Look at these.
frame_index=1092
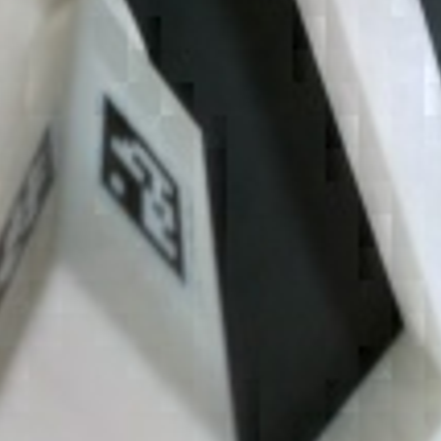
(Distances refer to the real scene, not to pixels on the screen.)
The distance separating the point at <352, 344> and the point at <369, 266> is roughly 1.7 cm.
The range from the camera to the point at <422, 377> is 22.7 cm.
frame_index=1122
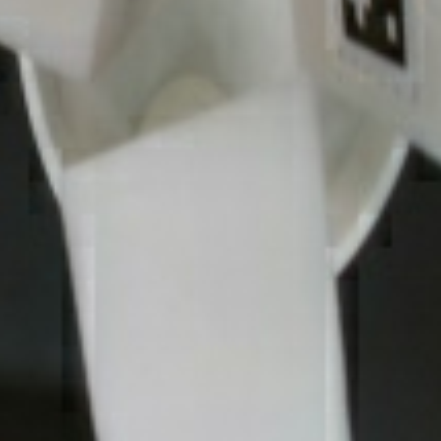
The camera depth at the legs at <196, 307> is 9.2 cm.
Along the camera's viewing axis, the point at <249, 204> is 9.0 cm out.
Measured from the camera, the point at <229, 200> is 8.9 cm away.
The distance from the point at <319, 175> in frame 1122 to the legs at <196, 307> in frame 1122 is 2.0 cm.
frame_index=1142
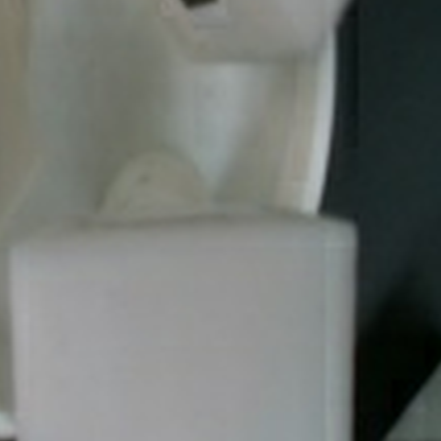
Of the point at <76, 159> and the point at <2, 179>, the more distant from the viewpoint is the point at <76, 159>.
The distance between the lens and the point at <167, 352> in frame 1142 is 7.3 cm.
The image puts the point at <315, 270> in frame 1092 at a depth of 22.6 cm.
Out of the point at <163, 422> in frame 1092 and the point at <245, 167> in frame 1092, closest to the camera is the point at <163, 422> in frame 1092.
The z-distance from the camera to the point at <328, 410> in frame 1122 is 9.7 cm.
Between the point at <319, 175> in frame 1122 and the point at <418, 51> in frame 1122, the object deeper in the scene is the point at <418, 51> in frame 1122.
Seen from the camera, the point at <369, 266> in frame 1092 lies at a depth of 23.2 cm.
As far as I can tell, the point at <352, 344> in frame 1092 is 23.6 cm from the camera.
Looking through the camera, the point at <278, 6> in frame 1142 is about 7.2 cm away.
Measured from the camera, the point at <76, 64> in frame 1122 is 9.2 cm away.
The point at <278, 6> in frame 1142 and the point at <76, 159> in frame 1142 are 9.4 cm apart.
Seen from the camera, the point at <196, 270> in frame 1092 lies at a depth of 12.4 cm.
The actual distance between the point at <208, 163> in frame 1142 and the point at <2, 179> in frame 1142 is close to 5.6 cm.
